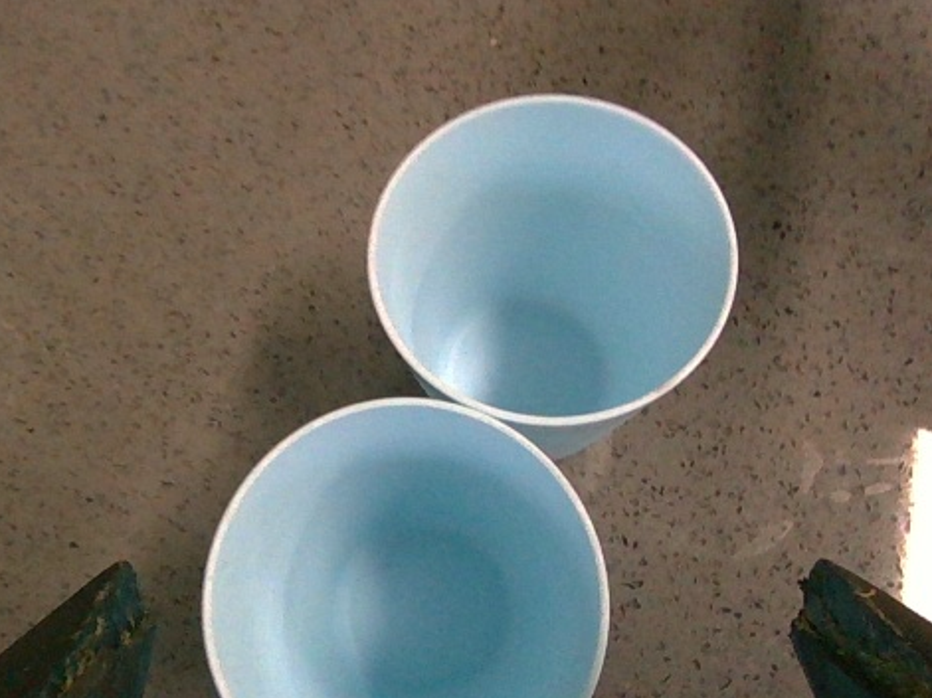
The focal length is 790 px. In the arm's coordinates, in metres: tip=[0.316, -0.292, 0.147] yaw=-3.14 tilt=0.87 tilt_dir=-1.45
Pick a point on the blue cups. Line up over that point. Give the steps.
Blue cups: at (408, 604)
Spot straight below the gripper: (473, 632)
Offset right in the picture: about -0.018 m
Offset up in the picture: about 0.008 m
Picture right, in the arm's axes = (cos(yaw), sin(yaw)) = (cos(-3.14), sin(-3.14)) = (-1.000, -0.002)
Picture up, in the arm's axes = (-sin(yaw), cos(yaw)) = (0.002, -1.000)
Move = offset right * picture right + offset up * picture up = -0.018 * (-1.000, -0.002) + 0.008 * (0.002, -1.000) = (0.018, -0.008) m
Goal = tip + move = (0.316, -0.292) + (0.018, -0.008) = (0.334, -0.300) m
Length of the move = sqrt(0.018^2 + (-0.008)^2) = 0.01970 m
Lined up already (within 0.02 m)? 0.01970 < 0.02, so yes
